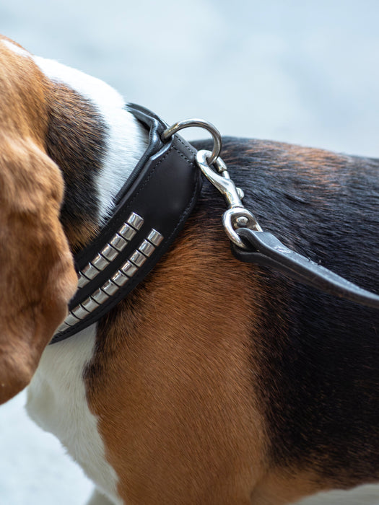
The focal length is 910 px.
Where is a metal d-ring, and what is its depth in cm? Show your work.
Pixel: (197, 125)
Endpoints: (172, 125), (221, 146)
Size in pixels = √((221 - 172)² + (146 - 125)²) = 53 px
Real size ≈ 3.4 cm
Distance = focal length × real size / size in pixels = 910 × 3.4 / 53 = 58.4 cm
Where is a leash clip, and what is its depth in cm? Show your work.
Pixel: (230, 197)
Endpoints: (204, 149), (246, 247)
Size in pixels = √((246 - 204)² + (247 - 149)²) = 107 px
Real size ≈ 6.6 cm
Distance = focal length × real size / size in pixels = 910 × 6.6 / 107 = 56.1 cm
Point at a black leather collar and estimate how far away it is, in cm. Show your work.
Pixel: (135, 226)
Endpoints: (53, 343), (183, 139)
Size in pixels = √((183 - 53)² + (343 - 139)²) = 242 px
Real size ≈ 14.6 cm
Distance = focal length × real size / size in pixels = 910 × 14.6 / 242 = 54.9 cm
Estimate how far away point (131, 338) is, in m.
0.558
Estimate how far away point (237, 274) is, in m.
0.570
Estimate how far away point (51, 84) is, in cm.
56.2
